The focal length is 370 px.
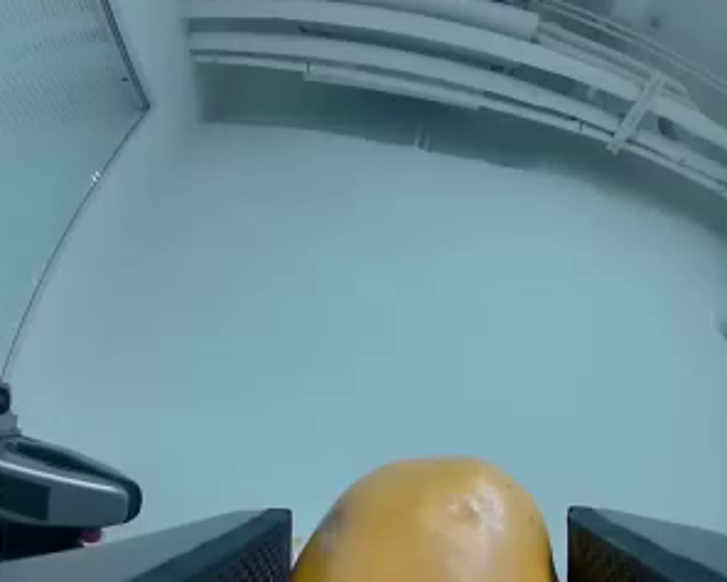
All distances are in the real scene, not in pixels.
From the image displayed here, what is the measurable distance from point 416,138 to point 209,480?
176.6 centimetres

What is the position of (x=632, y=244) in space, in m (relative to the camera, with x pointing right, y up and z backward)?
(1.367, 0.273, -1.600)

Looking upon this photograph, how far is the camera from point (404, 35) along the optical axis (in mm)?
1454

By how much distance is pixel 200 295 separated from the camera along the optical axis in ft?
4.658

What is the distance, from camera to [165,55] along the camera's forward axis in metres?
1.493

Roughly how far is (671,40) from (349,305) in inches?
90.32

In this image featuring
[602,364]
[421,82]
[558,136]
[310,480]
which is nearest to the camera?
[310,480]

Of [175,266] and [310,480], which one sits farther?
[175,266]

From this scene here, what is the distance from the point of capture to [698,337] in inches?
53.59

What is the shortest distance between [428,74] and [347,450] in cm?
158.9

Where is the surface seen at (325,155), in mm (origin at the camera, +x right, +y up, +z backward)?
(-194, 654, -1789)

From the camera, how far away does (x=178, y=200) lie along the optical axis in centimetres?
165.4

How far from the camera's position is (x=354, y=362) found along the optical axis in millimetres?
1305

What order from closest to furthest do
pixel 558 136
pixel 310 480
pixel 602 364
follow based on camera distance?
pixel 310 480 < pixel 602 364 < pixel 558 136

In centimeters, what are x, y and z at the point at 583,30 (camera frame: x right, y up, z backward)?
(104.5, 136.8, -148.9)

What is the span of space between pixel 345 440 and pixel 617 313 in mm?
1301

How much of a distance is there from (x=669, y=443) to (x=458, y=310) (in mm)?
1088

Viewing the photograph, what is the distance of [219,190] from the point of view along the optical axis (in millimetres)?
1681

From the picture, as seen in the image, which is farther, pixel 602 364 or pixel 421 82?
pixel 421 82

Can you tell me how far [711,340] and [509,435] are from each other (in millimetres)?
1260

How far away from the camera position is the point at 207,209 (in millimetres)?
1625

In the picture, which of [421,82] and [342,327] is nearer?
[342,327]

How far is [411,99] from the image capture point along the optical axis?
203.0cm
